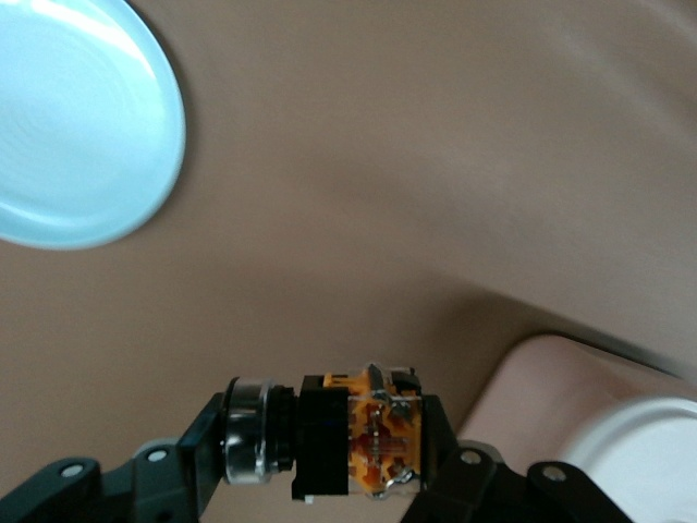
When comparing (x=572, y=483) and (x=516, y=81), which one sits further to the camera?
(x=516, y=81)

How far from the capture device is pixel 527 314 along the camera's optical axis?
0.41 m

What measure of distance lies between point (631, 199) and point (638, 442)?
218 mm

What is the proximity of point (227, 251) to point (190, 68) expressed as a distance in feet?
0.45

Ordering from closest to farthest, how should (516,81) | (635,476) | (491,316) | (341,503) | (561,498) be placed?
1. (561,498)
2. (635,476)
3. (516,81)
4. (491,316)
5. (341,503)

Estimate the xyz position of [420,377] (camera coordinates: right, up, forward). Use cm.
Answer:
(6.8, -11.0, 41.5)

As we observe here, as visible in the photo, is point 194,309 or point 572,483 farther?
point 194,309

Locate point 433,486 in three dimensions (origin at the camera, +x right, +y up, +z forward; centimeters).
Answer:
(1.8, -5.0, 9.5)

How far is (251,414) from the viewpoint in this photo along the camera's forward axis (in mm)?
134

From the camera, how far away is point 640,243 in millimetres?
400

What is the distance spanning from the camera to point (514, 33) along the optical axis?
31.8 cm

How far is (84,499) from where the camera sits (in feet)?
0.33

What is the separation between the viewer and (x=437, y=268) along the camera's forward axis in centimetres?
37.6

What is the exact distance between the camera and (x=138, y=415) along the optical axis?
0.38 m

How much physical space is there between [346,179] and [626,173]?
0.827 feet

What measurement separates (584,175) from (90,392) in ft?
1.54

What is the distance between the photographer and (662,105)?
1.168ft
